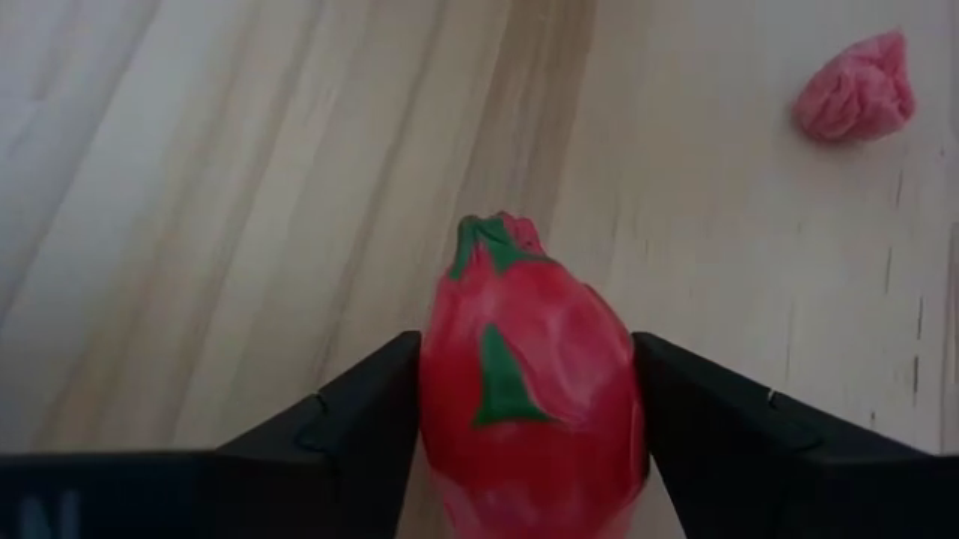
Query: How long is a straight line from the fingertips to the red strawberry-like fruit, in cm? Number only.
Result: 2.9
